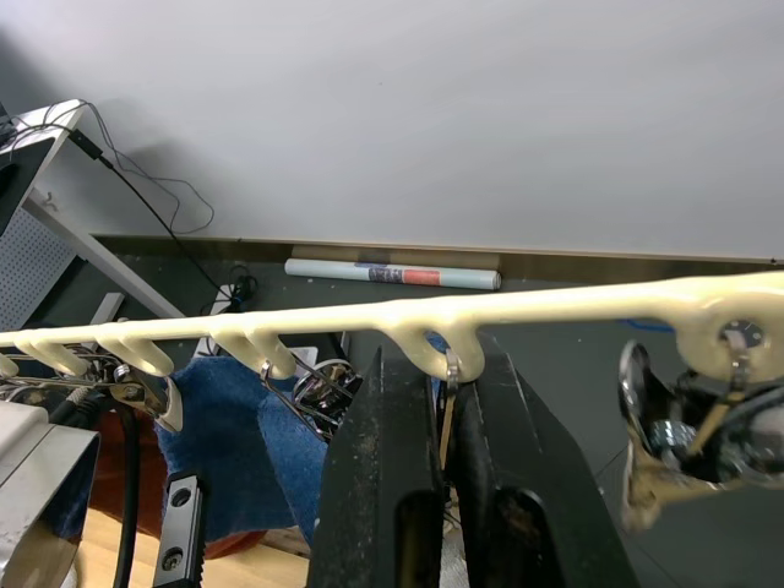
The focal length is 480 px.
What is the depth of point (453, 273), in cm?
123.4
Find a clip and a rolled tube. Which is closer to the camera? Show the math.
Clip: at (450, 369), depth ≈ 7.3 cm
Rolled tube: at (392, 271), depth ≈ 126.4 cm
Compare the depths: 7.3 < 126.4
Answer: clip
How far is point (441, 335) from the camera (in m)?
0.072
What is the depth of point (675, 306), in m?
0.064
